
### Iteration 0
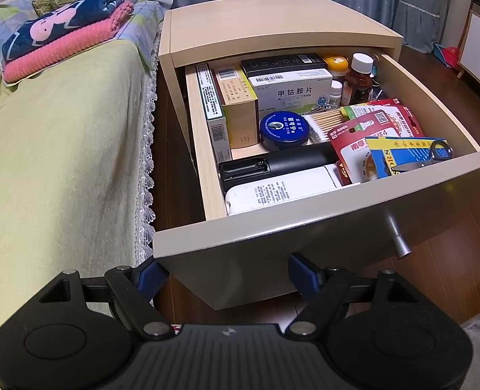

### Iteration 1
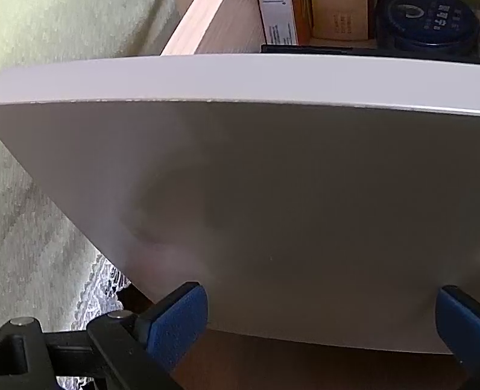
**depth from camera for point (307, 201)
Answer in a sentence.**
Seen from the camera, point (307, 201) lies at a depth of 107 mm.

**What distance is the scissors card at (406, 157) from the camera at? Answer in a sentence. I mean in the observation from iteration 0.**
Seen from the camera, the scissors card at (406, 157) lies at a depth of 212 mm.

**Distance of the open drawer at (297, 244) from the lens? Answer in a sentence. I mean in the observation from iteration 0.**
The depth of the open drawer at (297, 244) is 123 mm.

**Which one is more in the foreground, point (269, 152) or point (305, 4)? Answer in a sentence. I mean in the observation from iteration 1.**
Of the two, point (269, 152) and point (305, 4), the one nearest the camera is point (269, 152).

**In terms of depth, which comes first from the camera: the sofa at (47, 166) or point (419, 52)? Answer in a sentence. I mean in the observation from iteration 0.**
Out of the sofa at (47, 166) and point (419, 52), closest to the camera is the sofa at (47, 166).

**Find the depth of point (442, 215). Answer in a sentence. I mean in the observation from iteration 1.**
Point (442, 215) appears at a camera distance of 98 mm.

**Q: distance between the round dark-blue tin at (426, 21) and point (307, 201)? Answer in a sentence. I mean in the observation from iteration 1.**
From the round dark-blue tin at (426, 21) to point (307, 201) it is 200 mm.

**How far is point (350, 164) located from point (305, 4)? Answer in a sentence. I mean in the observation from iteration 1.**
As the crow flies, point (350, 164) to point (305, 4) is 197 mm.

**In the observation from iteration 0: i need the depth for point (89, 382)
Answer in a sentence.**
As far as I can tell, point (89, 382) is 36 mm from the camera.

